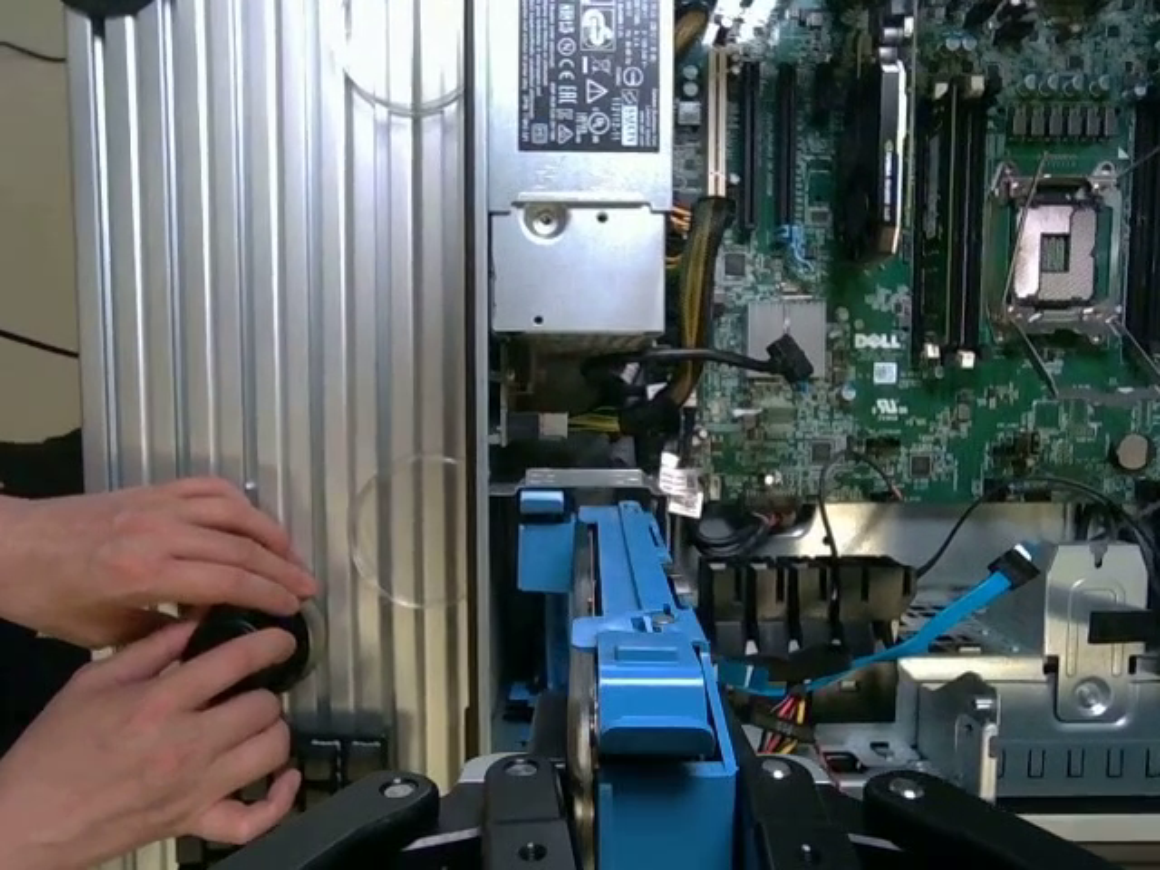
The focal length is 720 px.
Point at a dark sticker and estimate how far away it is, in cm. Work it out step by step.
Pixel: (589, 53)
Edges: (521, 76), (658, 76)
Apparent size = 658 - 521 = 137 px
Physical size ~ 4.9 cm
Depth = focal length * physical size / apparent size = 720 * 4.9 / 137 = 25.8 cm
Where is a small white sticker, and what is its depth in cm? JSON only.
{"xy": [883, 370], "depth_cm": 40.9}
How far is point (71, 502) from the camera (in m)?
0.35
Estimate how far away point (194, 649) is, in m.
0.37
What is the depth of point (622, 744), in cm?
10.6
